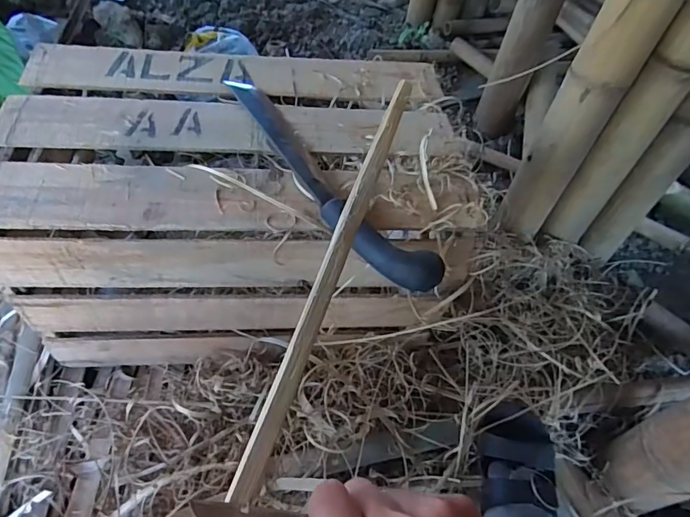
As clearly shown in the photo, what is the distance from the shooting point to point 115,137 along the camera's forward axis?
54.9cm

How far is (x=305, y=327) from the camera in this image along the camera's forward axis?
260 mm

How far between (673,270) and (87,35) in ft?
5.24

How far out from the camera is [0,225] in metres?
0.46

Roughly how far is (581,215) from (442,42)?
782 millimetres

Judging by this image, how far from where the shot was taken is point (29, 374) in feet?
2.36

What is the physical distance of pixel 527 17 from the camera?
1070 mm

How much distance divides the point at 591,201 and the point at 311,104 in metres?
0.55

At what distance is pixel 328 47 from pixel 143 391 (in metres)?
1.11

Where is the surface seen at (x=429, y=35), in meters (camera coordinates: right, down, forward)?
(0.249, -0.678, 1.457)

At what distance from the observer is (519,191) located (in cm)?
86.5

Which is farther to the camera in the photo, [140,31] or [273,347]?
[140,31]

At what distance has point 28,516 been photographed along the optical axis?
0.61 meters

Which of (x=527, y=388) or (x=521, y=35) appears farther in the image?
(x=521, y=35)

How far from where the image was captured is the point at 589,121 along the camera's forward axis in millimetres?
740

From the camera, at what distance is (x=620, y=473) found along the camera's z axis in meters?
0.68

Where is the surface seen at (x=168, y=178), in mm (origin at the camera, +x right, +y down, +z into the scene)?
(-207, -93, 527)

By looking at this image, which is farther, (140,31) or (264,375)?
(140,31)

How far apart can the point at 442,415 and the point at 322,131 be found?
43.2 centimetres

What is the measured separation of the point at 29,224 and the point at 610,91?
30.37 inches

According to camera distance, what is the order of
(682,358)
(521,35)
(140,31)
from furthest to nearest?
(140,31)
(521,35)
(682,358)

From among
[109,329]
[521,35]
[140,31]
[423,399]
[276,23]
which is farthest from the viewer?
[276,23]

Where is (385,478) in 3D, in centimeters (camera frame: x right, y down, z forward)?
(5.4, 30.8, 66.0)
